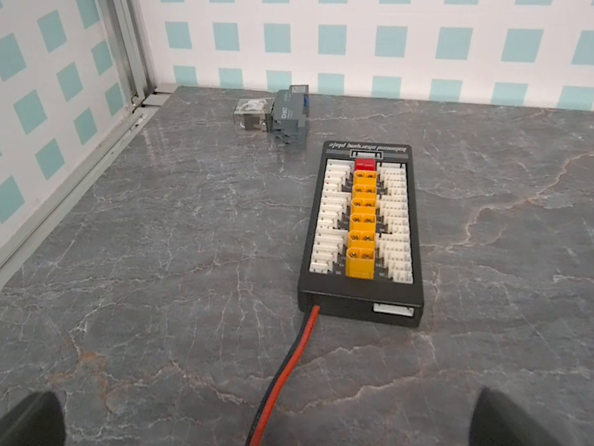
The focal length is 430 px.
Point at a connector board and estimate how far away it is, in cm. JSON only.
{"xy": [362, 243], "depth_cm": 24.6}
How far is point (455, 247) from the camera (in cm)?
27.3
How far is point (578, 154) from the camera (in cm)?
33.5
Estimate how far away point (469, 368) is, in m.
0.213
